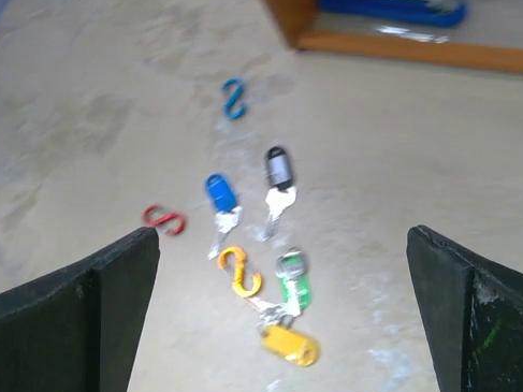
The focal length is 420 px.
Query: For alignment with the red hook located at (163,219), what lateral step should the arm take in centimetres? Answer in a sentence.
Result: The lateral shift required before the jaws line up with the red hook located at (163,219) is 12.3 centimetres to the left.
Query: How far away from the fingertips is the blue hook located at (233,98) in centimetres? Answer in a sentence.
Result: The blue hook located at (233,98) sits 33.5 centimetres from the gripper's fingertips.
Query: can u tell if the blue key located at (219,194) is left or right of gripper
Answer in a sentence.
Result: Aligning the TCP with the blue key located at (219,194) requires a shift to the left.
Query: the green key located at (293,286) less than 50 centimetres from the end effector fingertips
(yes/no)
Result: yes
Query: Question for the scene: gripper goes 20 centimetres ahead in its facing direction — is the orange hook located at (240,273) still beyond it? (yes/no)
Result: no
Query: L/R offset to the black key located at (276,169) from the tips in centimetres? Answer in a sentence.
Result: The left-right offset of the black key located at (276,169) with respect to the end effector is 0.7 centimetres to the left.
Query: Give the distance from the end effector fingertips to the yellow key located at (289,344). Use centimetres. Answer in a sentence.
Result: The gap between the jaw tips and the yellow key located at (289,344) is about 21.9 centimetres.
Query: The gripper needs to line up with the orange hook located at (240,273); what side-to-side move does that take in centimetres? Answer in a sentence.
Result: The horizontal offset in the image from the tool tip to the orange hook located at (240,273) is 3.9 centimetres to the left.
